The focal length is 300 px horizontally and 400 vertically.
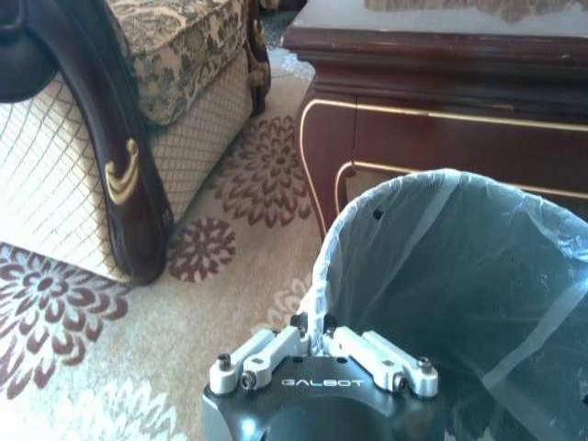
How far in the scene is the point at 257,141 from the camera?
1324 millimetres

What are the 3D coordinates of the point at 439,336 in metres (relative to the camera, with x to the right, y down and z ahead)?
(0.130, 0.077, 0.268)

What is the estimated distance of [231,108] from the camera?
1182mm

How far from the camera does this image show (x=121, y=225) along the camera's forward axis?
2.406 feet

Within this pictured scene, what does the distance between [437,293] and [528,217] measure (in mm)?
79

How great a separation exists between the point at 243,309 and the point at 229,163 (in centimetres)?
57.2

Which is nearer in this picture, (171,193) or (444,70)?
(444,70)

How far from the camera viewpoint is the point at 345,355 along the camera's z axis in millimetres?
155

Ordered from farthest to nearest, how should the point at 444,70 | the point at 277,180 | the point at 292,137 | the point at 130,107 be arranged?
the point at 292,137
the point at 277,180
the point at 130,107
the point at 444,70

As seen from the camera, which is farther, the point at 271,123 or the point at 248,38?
the point at 271,123

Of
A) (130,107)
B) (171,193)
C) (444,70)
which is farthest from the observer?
(171,193)

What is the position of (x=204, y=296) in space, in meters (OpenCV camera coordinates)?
(-0.259, 0.157, 0.846)

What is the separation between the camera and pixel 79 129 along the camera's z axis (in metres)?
0.640

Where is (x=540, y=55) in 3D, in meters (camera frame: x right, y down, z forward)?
(0.332, -0.169, 0.401)

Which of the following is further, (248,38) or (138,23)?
(248,38)

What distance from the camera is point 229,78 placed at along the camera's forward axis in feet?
3.717

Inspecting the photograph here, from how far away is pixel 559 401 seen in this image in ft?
0.709

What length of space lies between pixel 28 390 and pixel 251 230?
0.629 m

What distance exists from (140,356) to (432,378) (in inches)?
30.79

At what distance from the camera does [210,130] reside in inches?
42.12

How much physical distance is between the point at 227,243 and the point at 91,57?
510 millimetres

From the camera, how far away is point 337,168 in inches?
25.21

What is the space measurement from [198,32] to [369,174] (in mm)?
594
